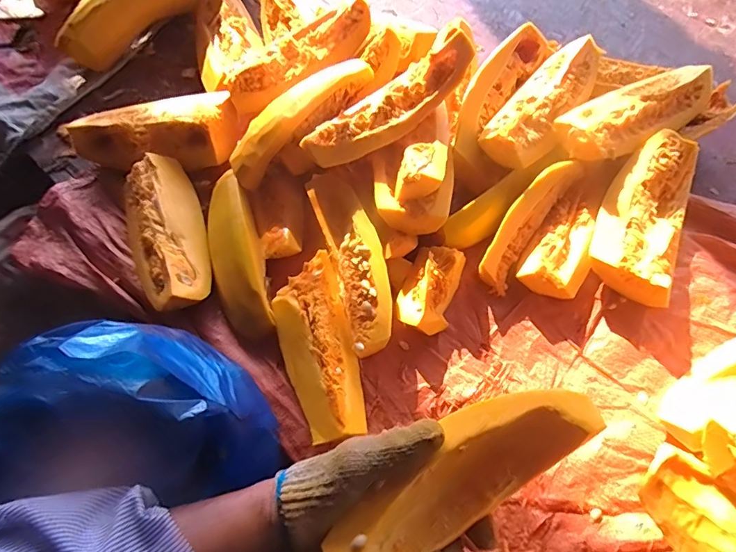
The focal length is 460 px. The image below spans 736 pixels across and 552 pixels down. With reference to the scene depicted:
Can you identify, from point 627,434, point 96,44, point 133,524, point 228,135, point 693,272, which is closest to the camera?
point 133,524

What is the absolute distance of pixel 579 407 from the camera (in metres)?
0.29

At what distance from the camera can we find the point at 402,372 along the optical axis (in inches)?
17.52

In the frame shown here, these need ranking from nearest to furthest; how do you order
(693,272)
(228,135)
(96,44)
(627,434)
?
(627,434) < (693,272) < (228,135) < (96,44)

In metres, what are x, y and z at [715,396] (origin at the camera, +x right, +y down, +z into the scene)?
(0.303, 0.105, 0.388)

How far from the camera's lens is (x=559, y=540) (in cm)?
36.7

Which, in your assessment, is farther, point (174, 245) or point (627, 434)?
point (174, 245)

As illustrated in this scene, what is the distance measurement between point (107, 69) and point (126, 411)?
582 millimetres

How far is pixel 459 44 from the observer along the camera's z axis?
455 mm

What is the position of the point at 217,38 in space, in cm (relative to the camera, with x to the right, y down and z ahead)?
(-20.6, -32.6, 64.1)

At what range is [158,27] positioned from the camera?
0.71 m

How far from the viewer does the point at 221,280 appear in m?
0.48

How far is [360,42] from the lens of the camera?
21.67 inches

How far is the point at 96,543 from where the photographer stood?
0.920 ft

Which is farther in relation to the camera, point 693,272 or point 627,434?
point 693,272

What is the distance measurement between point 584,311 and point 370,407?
0.755ft

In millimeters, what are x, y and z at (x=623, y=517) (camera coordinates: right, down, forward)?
(209, 198, 368)

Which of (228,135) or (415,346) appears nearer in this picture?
(415,346)

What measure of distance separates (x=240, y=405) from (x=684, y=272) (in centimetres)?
44.0

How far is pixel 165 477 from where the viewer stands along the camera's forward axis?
333 millimetres

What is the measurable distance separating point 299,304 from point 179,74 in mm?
449

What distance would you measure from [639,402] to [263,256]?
0.39 metres

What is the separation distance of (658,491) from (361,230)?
327 mm
